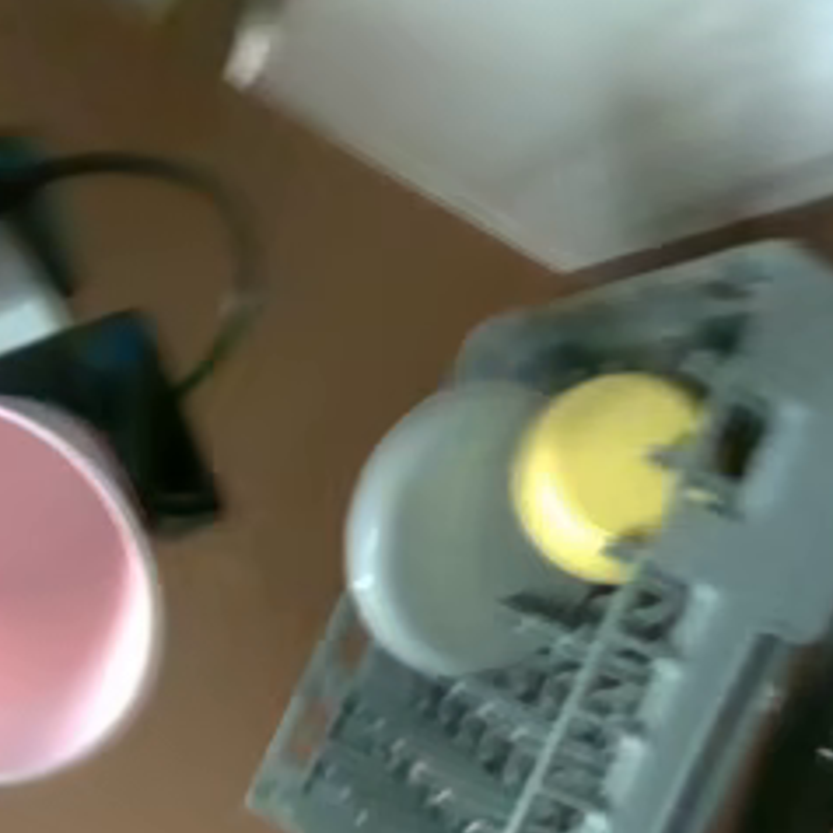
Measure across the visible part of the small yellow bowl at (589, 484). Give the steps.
Physical size ≈ 10.9 cm
Edge pixels: (561, 567), (629, 376)
Apparent size = √((629 - 561)² + (567 - 376)²) = 203 px
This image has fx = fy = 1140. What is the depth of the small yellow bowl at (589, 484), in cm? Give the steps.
Depth = focal length · physical size / apparent size = 1140 · 10.9 / 203 = 61.2 cm
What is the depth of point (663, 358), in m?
0.746
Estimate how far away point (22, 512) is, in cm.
30.3
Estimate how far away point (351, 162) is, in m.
1.011
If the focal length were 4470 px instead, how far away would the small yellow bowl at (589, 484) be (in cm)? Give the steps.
Depth = focal length · physical size / apparent size = 4470 · 10.9 / 203 = 240.0 cm
